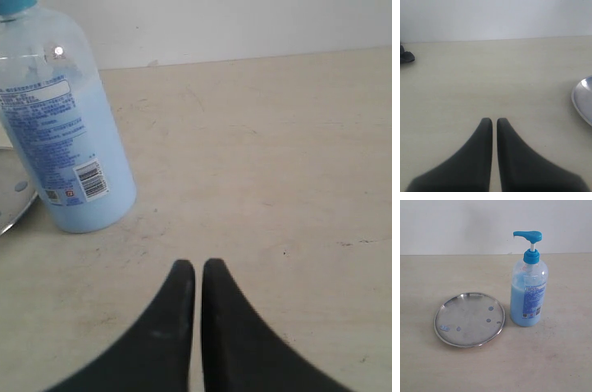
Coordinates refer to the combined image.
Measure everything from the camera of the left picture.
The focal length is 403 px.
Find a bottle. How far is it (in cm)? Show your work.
Position in the image: (65, 139)
Opposite edges: (6, 131), (102, 87)
Size in pixels = √((102 − 6)² + (131 − 87)²) = 106 px
Physical size ≈ 8.4 cm
Depth = focal length × physical size ÷ size in pixels = 403 × 8.4 ÷ 106 = 31.9 cm
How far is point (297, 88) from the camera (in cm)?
54.8
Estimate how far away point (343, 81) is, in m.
0.545
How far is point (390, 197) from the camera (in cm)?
35.6
